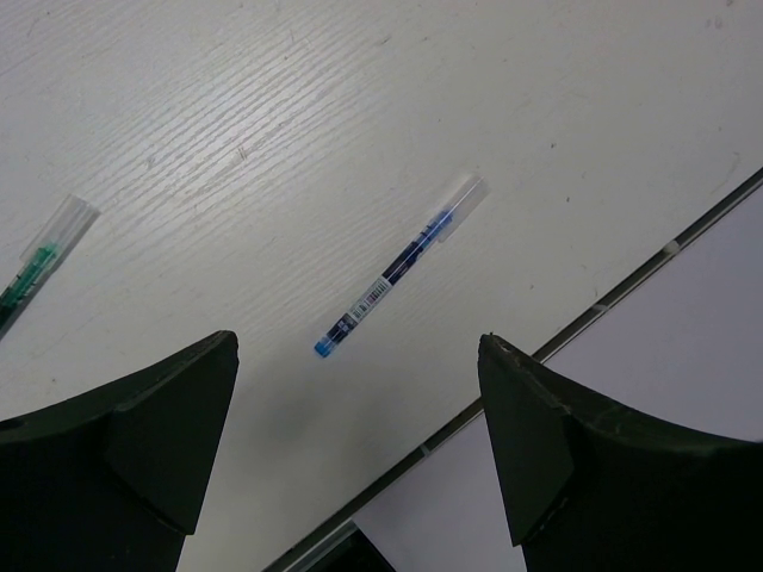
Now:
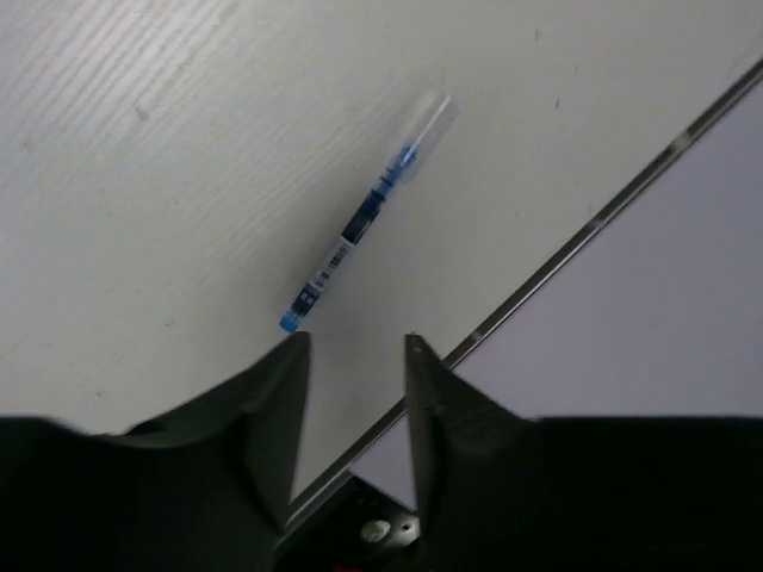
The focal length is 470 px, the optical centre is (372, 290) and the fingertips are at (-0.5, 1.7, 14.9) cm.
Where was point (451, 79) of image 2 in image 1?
[484, 167]
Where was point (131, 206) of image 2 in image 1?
[215, 221]
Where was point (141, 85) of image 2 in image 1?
[248, 132]
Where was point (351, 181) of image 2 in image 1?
[396, 232]
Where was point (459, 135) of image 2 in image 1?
[487, 209]
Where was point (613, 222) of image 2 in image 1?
[615, 308]
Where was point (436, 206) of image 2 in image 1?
[464, 266]
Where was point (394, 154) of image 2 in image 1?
[433, 215]
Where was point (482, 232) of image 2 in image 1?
[500, 296]
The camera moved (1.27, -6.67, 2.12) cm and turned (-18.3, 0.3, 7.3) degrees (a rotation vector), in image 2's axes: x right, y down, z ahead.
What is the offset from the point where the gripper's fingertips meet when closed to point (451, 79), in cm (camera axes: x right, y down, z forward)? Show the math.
Same point in image 1: (484, 167)
Lens distortion: small
Without the rotation = (484, 167) rotated by (18.3, -0.3, -7.3) degrees = (469, -31)
Shift in y = -31 − 79 = -110 px
Pixels from centre = -31 − 290 = -321 px
Depth = (focal length × move down − pixels from centre × move ahead) / shift = (470 × (-6.67) − (-321) × 2.12) / (-110) = (-3134.9 − (-680.52)) / (-110) = -2454.38 / (-110) = 22.3 cm
Right of the camera = (x − centre x) × depth / focal length = (451 − 372) × 22.3 / 470 = 3.7 cm
Down from the camera = (y − centre y) × depth / focal length = (79 − 290) × 22.3 / 470 = -10.0 cm
Offset = (right, down, depth) − fingertips = (3.7, -10.0, 22.3) − (-0.5, 1.7, 14.9) = (4.2, -11.7, 7.4) cm
Between the fingers? no
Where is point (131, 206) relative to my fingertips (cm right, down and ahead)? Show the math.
Same point in image 1: (215, 221)
Lens distortion: small
Without the rotation = (215, 221) rotated by (18.3, -0.3, -7.3) degrees = (178, 78)
Shift in y = 78 − 206 = -128 px
Pixels from centre = 78 − 290 = -212 px
Depth = (focal length × move down − pixels from centre × move ahead) / shift = (470 × (-6.67) − (-212) × 2.12) / (-128) = (-3134.9 − (-449.44)) / (-128) = -2685.46 / (-128) = 21.0 cm
Right of the camera = (x − centre x) × depth / focal length = (131 − 372) × 21.0 / 470 = -10.8 cm
Down from the camera = (y − centre y) × depth / focal length = (206 − 290) × 21.0 / 470 = -3.8 cm
Offset = (right, down, depth) − fingertips = (-10.8, -3.8, 21.0) − (-0.5, 1.7, 14.9) = (-10.3, -5.5, 6.1) cm
Between the fingers? no
